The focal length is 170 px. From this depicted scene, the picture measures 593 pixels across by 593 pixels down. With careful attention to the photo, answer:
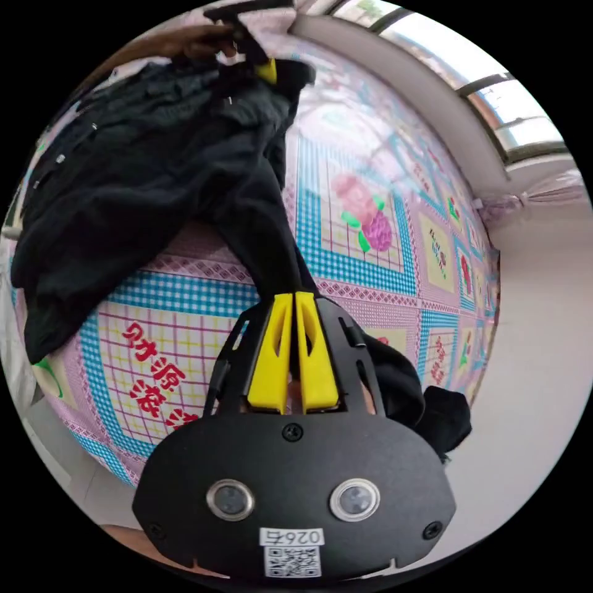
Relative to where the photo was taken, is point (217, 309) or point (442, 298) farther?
point (442, 298)

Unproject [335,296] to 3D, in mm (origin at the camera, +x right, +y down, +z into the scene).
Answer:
(49, -7, 218)

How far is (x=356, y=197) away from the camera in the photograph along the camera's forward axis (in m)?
0.24

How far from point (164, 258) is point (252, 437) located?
0.18 meters

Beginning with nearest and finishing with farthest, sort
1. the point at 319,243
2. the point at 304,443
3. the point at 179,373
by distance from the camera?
the point at 304,443, the point at 179,373, the point at 319,243

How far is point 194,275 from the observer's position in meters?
0.16

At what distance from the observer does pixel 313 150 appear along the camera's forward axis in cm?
21.4

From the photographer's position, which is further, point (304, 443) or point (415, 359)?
point (415, 359)

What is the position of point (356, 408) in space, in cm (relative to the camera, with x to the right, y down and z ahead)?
(2.2, 4.0, 5.5)

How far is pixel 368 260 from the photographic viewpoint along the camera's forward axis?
0.793 feet

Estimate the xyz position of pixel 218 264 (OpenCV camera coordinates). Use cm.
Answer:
(-8.2, -3.8, 16.7)

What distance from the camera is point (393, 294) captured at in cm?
25.9

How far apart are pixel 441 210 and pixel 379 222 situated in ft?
1.18

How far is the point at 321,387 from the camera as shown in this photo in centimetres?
6.4

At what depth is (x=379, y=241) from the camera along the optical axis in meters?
0.25

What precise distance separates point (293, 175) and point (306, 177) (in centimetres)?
2.0

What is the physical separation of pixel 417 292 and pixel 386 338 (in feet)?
0.40

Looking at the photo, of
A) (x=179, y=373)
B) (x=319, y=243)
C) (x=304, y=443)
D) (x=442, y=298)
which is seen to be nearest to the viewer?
(x=304, y=443)

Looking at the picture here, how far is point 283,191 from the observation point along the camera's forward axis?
195 millimetres

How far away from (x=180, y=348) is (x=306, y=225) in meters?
0.20

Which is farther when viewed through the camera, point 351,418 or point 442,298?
point 442,298

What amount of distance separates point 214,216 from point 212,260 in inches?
1.78

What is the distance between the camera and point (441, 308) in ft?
1.07
